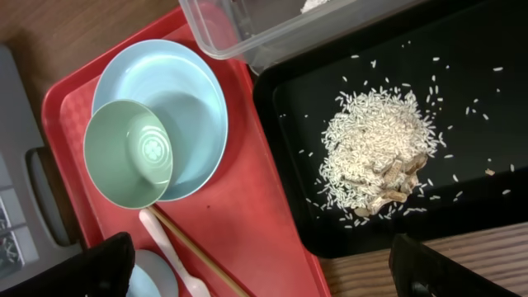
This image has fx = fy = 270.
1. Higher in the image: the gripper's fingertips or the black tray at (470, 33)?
the black tray at (470, 33)
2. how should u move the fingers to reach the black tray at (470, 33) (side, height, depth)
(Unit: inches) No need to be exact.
7 inches to the right, then 3 inches up, then 7 inches forward
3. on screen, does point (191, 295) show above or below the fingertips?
below
